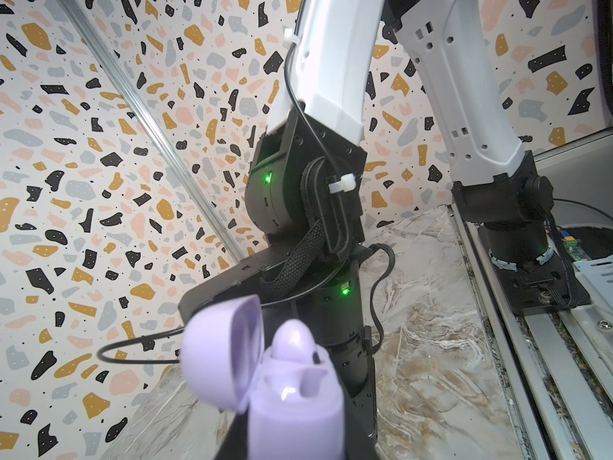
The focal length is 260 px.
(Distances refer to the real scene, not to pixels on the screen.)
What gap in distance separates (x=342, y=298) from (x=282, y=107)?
129 millimetres

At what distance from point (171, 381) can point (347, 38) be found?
2.325 feet

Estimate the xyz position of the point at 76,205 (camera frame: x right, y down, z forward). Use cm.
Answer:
(-56.6, -5.5, 61.2)

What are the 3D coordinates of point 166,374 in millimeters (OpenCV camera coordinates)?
(-361, 347, 631)

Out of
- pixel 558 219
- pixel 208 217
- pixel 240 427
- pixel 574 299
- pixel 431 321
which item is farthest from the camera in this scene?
pixel 208 217

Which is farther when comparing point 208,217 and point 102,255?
point 208,217

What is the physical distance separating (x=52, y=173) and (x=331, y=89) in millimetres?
751

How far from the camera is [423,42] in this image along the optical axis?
27.2 centimetres

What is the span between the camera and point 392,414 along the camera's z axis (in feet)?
0.973

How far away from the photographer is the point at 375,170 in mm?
724

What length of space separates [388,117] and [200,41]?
0.543 metres

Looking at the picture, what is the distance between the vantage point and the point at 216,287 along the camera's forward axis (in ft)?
0.489

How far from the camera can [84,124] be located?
0.682m

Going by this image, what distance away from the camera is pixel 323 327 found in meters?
0.177

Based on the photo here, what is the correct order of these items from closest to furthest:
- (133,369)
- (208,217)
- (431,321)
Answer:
(431,321) < (133,369) < (208,217)

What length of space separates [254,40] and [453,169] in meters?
0.608

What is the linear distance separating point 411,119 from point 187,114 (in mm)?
657

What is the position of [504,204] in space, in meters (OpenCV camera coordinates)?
(0.230, -0.027, 0.317)

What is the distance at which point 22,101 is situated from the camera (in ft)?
1.918

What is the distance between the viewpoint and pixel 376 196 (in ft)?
2.465

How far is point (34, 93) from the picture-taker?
0.609 metres

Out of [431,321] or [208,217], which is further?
[208,217]

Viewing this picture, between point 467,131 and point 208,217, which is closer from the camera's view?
point 467,131
